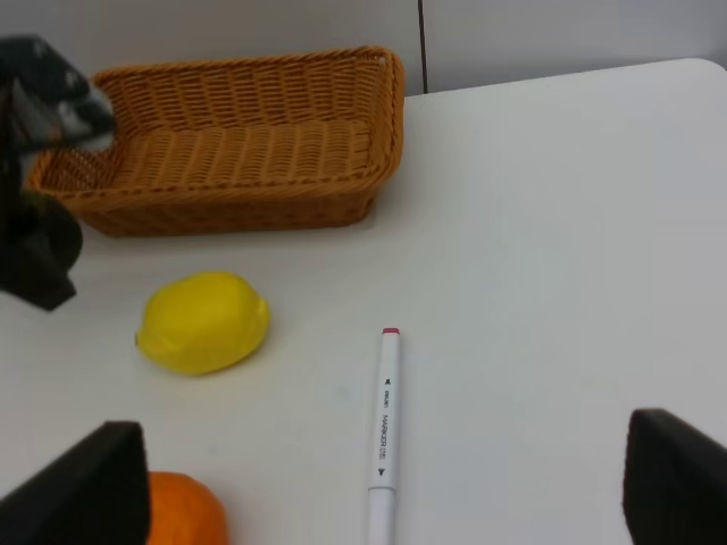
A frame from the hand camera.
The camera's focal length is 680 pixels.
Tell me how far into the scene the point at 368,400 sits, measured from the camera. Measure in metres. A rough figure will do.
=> I'd estimate 0.44 m.
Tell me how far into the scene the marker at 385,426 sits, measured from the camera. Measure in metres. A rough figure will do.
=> I'd estimate 0.42 m.
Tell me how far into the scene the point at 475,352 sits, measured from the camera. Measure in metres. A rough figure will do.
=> I'd estimate 0.46 m.
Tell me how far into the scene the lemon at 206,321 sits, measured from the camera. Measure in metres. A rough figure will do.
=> I'd estimate 0.44 m.
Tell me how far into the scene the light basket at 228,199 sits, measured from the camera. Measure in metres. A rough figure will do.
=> I'd estimate 0.51 m.
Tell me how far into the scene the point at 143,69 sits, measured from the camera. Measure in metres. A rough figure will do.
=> I'd estimate 0.64 m.
